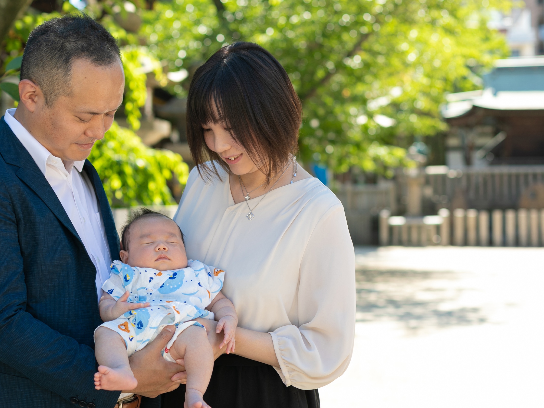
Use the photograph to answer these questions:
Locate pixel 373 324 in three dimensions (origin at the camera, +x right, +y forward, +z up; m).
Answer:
(1.05, 6.17, -1.26)

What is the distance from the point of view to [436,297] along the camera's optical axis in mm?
7639

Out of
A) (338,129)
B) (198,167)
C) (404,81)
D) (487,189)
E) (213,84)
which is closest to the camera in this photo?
(213,84)

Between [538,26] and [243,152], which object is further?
[538,26]

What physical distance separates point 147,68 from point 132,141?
896mm

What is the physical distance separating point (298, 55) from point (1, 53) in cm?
478

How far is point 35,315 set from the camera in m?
1.52

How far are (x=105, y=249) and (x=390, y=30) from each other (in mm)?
8588

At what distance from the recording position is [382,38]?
32.2 ft

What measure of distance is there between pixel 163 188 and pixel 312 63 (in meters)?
4.73

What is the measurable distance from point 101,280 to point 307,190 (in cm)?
70

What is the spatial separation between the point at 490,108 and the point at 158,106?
12340 mm

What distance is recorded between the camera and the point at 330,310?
70.2 inches

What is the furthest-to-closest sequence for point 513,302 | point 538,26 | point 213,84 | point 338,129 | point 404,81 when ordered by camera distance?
point 538,26 > point 404,81 > point 338,129 > point 513,302 > point 213,84

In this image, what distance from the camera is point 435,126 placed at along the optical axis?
1472 centimetres

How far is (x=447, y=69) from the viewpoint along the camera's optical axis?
35.8ft

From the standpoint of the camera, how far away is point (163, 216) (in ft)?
6.42

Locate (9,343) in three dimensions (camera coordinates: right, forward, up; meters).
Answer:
(-0.62, 1.41, -0.33)

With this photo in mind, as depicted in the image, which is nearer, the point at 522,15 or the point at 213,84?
the point at 213,84

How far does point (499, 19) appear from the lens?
4355cm

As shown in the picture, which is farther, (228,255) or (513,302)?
(513,302)

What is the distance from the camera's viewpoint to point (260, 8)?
926 cm

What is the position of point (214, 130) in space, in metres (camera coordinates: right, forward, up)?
(-0.18, 1.83, 0.23)
